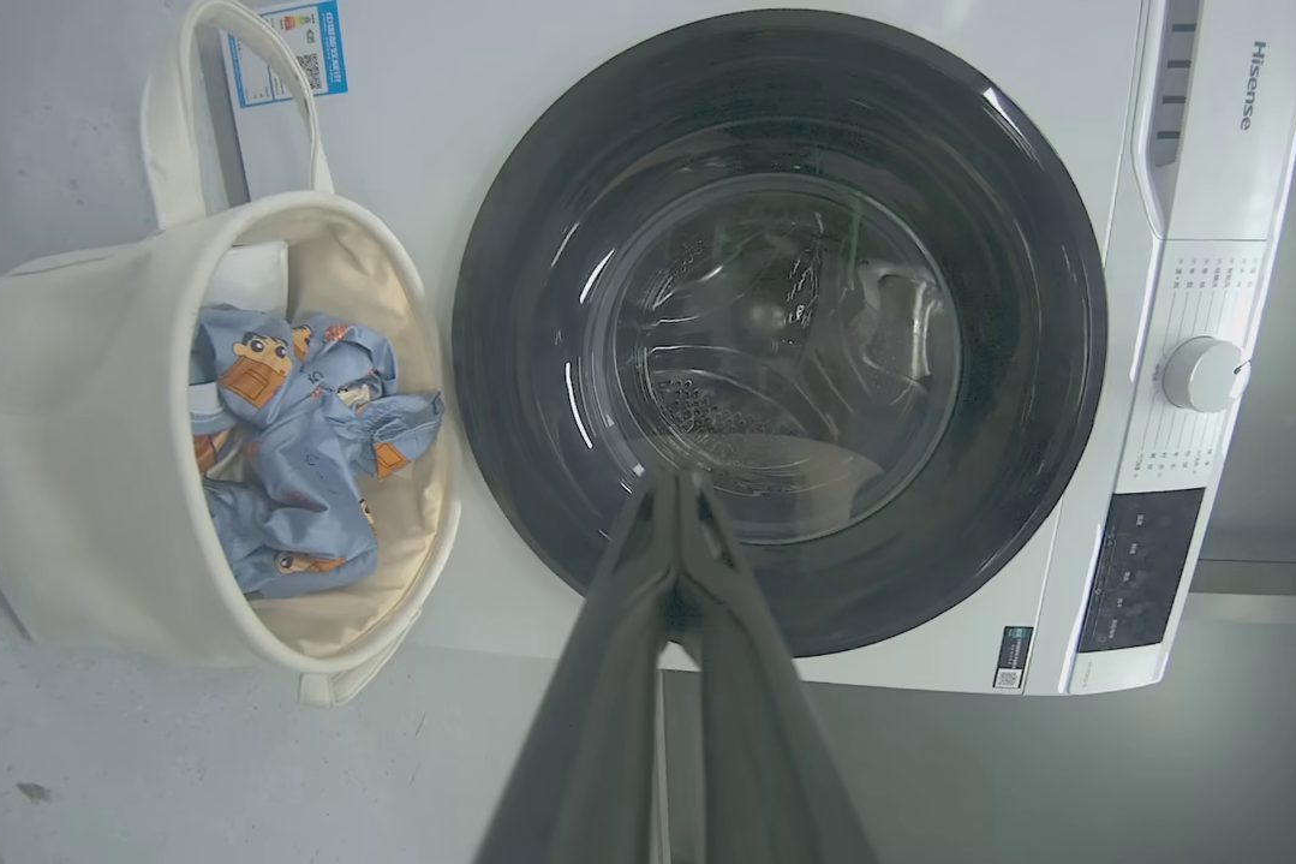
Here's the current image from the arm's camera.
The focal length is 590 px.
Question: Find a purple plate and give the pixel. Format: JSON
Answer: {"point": null}

Question: Give the pixel coordinates of a dark control panel. Format: JSON
Answer: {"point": [1138, 564]}

Question: Grasp planning: width of the dial in centimetres? Round it. Format: JSON
Answer: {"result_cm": 5}

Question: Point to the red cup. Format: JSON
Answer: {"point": null}

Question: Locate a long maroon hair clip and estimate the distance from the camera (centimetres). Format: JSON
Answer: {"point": null, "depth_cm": null}

